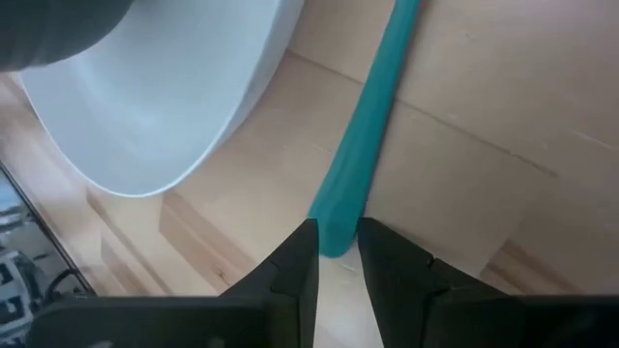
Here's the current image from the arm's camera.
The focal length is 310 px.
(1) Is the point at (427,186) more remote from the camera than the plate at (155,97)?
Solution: no
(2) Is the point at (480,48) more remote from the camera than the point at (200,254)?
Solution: no
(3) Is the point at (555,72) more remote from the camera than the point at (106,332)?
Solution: yes
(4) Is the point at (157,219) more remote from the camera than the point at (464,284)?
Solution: yes
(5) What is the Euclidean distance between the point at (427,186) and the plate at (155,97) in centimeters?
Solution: approx. 13.3 centimeters
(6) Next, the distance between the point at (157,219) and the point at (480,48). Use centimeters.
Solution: approx. 18.1 centimeters
